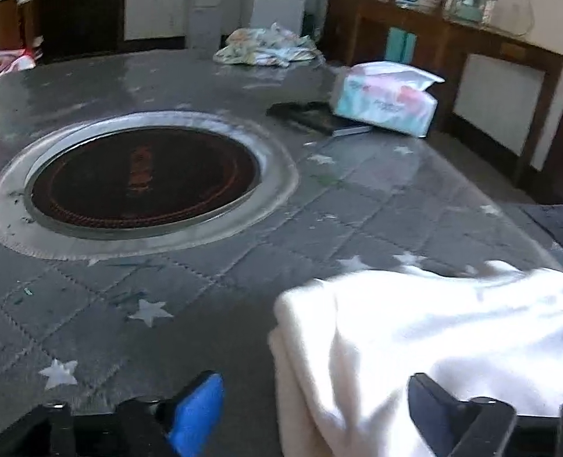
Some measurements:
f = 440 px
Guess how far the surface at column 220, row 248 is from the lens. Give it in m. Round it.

0.3

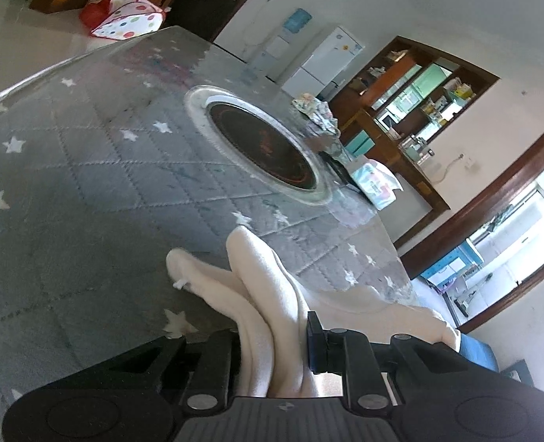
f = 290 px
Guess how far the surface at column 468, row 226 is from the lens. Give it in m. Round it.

1.9

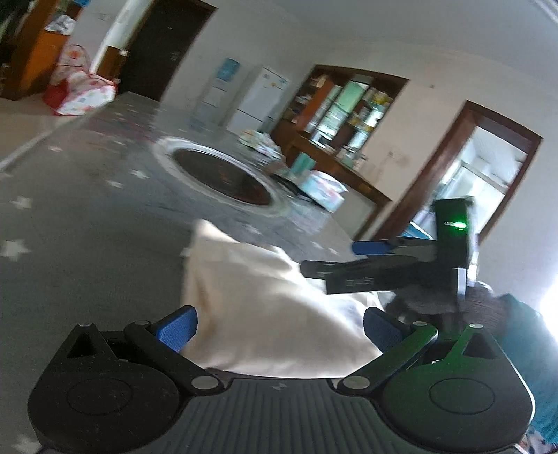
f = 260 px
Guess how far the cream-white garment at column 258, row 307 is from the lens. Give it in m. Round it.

0.2

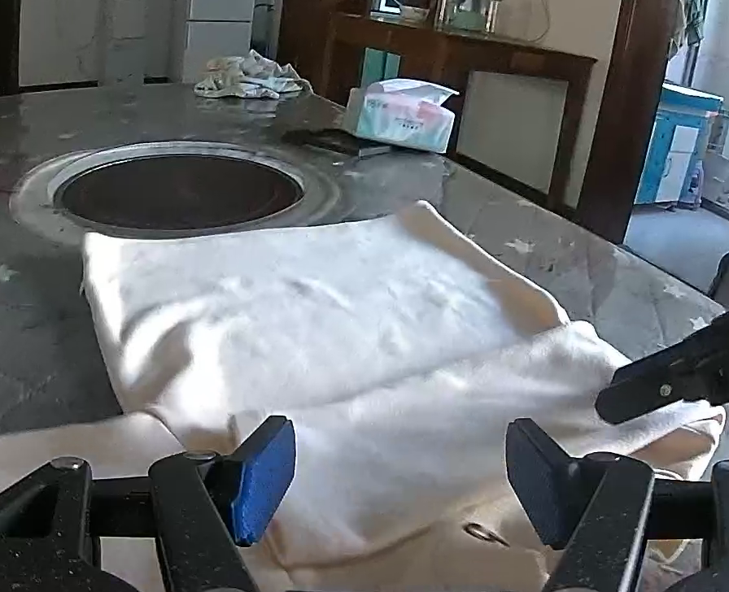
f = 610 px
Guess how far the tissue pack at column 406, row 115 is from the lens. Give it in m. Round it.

0.7

